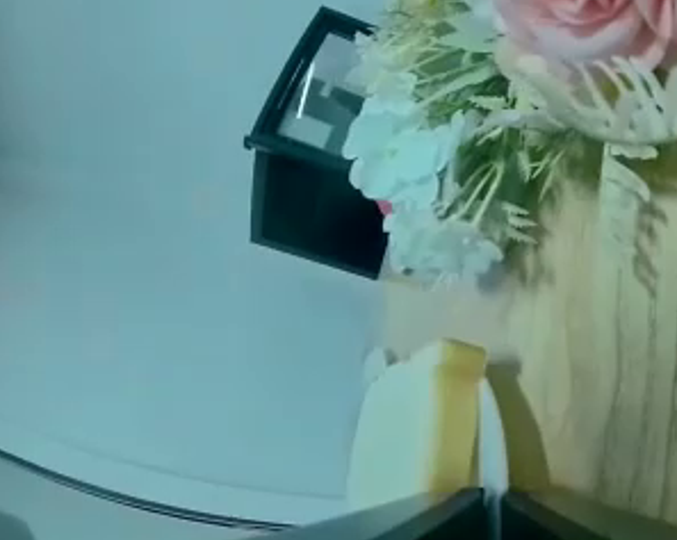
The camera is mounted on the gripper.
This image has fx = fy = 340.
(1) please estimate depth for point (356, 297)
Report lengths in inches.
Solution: 61 inches.
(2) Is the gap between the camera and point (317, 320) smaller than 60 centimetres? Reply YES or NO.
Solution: NO.
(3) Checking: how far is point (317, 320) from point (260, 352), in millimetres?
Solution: 255 millimetres.
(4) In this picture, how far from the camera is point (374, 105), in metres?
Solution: 0.15 metres.
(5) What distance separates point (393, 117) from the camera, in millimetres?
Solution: 143 millimetres.
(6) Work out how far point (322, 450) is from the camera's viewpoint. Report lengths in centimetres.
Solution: 112 centimetres.
